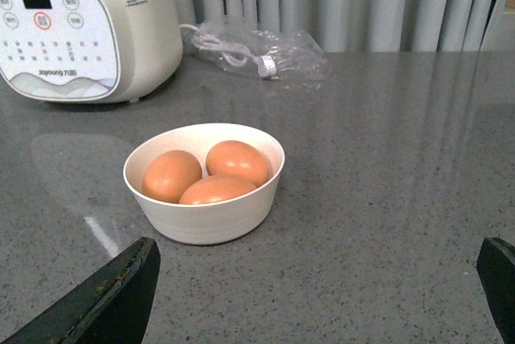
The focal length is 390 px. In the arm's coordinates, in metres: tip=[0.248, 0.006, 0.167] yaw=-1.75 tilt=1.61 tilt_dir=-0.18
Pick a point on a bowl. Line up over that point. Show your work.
Bowl: pixel (205, 220)
Going straight down, the gripper lands: below the image
Offset right in the image ≈ -0.058 m
Offset up in the image ≈ 0.125 m
Image right, in the arm's axes = (cos(yaw), sin(yaw)) = (cos(-1.75), sin(-1.75)) = (-0.178, -0.984)
Image up, in the arm's axes = (-sin(yaw), cos(yaw)) = (0.984, -0.178)
Move = offset right × image right + offset up × image up = -0.058 × (-0.178, -0.984) + 0.125 × (0.984, -0.178) = (0.133, 0.035) m
New position = tip + move = (0.248, 0.006) + (0.133, 0.035) = (0.381, 0.041) m
Length of the move = √(0.133² + 0.035²) = 0.138 m
Lined up already (within 0.02 m)? 0.138 ≥ 0.02, so no
